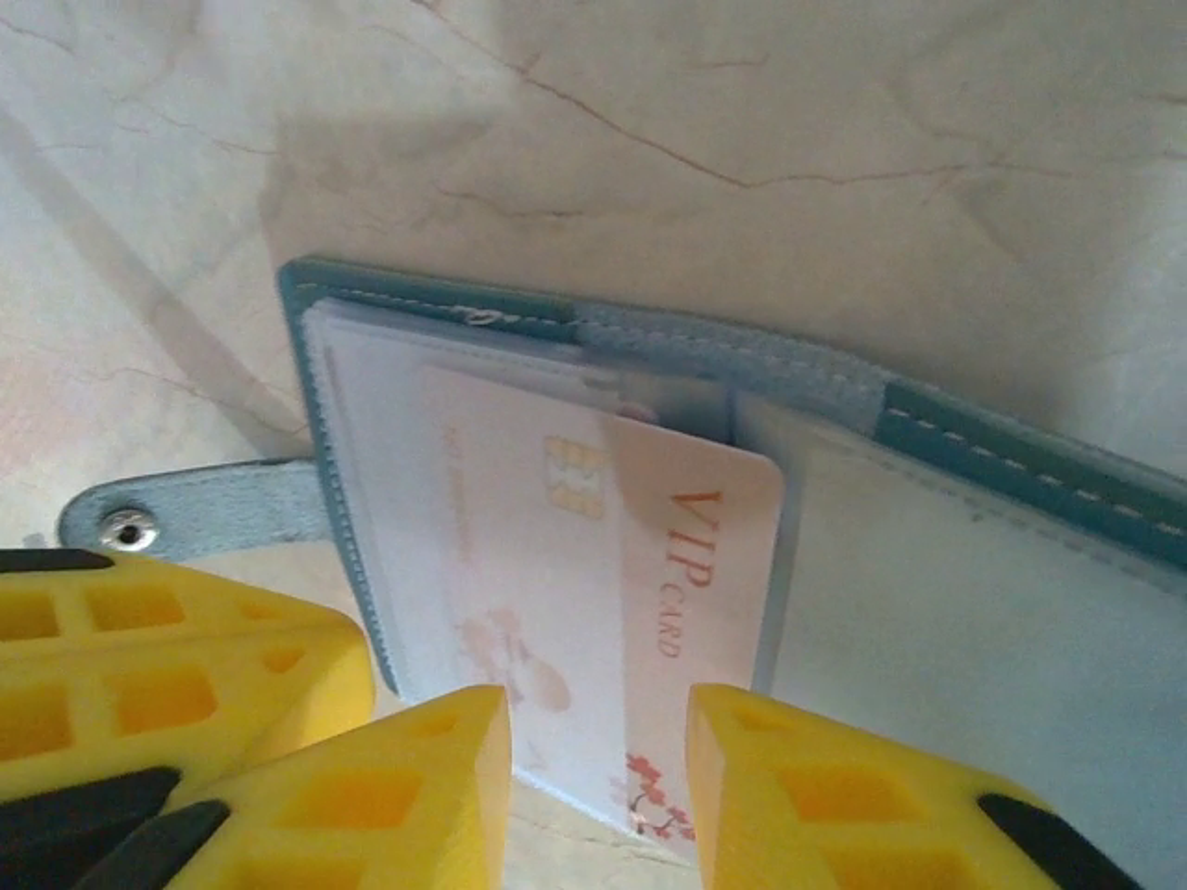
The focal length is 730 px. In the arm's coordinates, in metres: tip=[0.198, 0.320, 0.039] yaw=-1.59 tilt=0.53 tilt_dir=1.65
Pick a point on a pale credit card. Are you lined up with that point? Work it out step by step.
Pale credit card: pixel (612, 538)
Spot straight below the gripper: (653, 640)
Offset right in the image ≈ -0.006 m
Offset up in the image ≈ 0.016 m
Image right, in the arm's axes = (cos(yaw), sin(yaw)) = (cos(-1.59), sin(-1.59)) = (-0.019, -1.000)
Image up, in the arm's axes = (-sin(yaw), cos(yaw)) = (1.000, -0.019)
Move = offset right * image right + offset up * image up = -0.006 * (-0.019, -1.000) + 0.016 * (1.000, -0.019) = (0.016, 0.006) m
Target = tip + move = (0.198, 0.320) + (0.016, 0.006) = (0.214, 0.326) m
Distance to move = sqrt(0.016^2 + 0.006^2) = 0.017 m
Lined up (within 0.02 m)? 0.017 < 0.02, so yes
